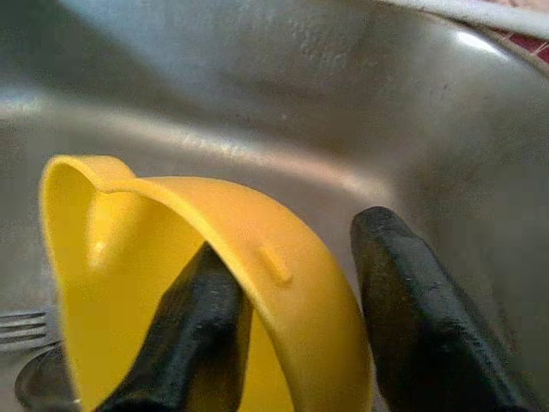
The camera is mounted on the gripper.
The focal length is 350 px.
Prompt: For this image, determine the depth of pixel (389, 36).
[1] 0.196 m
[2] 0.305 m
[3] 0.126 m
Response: 1

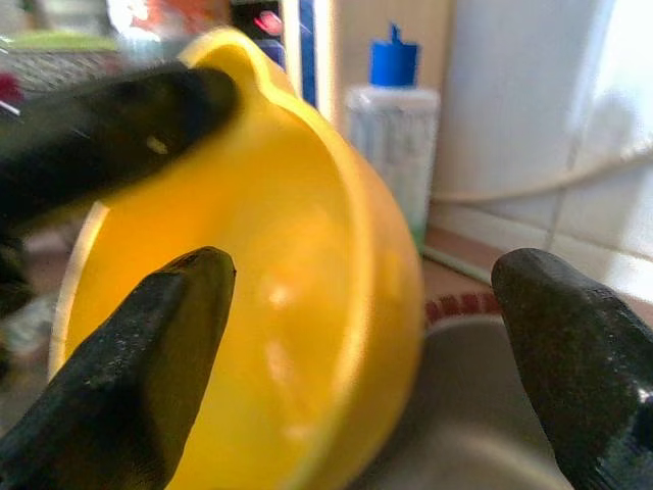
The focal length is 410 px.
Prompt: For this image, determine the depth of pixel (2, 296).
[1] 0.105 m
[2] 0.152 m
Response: 1

